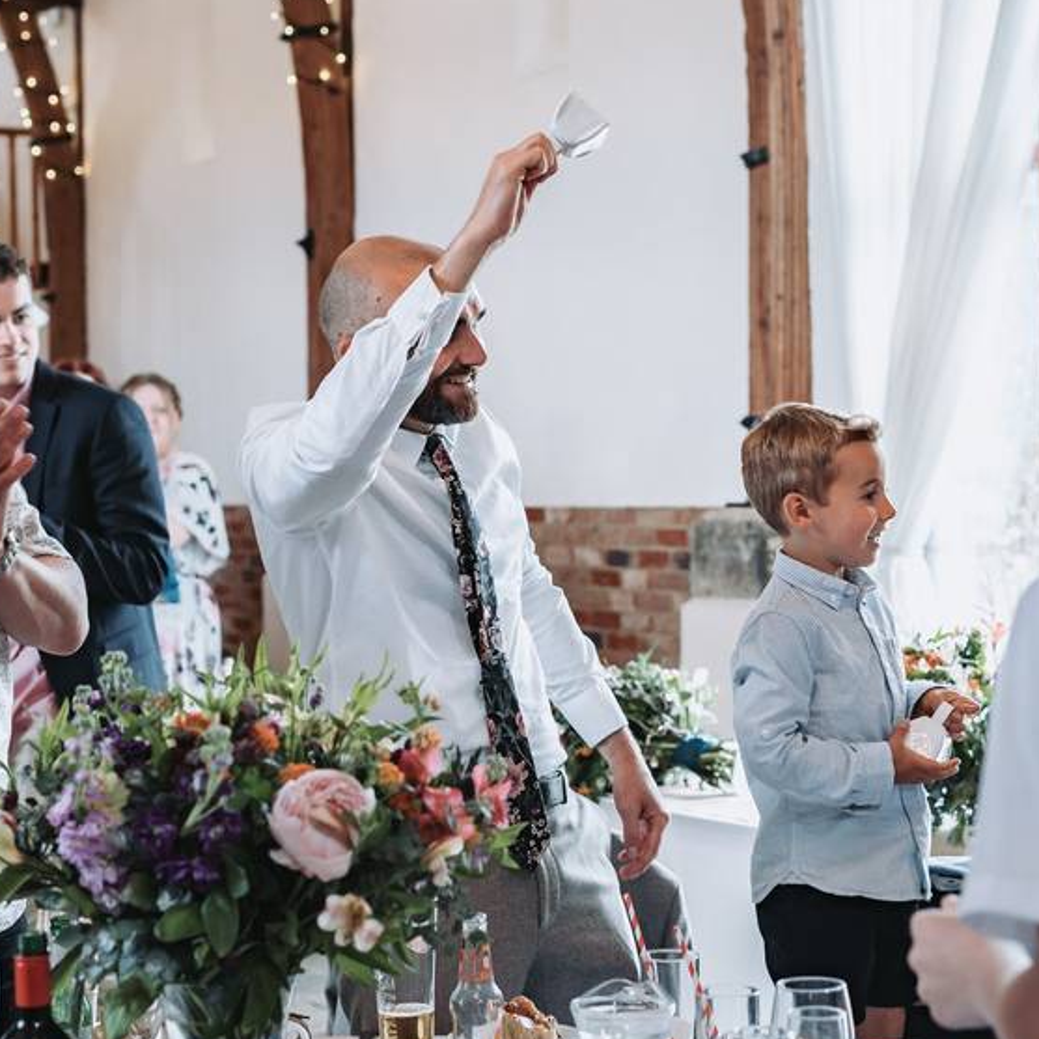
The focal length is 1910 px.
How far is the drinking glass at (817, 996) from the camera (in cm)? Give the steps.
Edge pixels: (772, 1005), (849, 996)
Real span ≈ 8.1 cm
Apparent span = √((849 - 772)² + (1005 - 996)²) = 78 px
Depth = focal length × real span / apparent span = 1910 × 8.1 / 78 = 198.3 cm
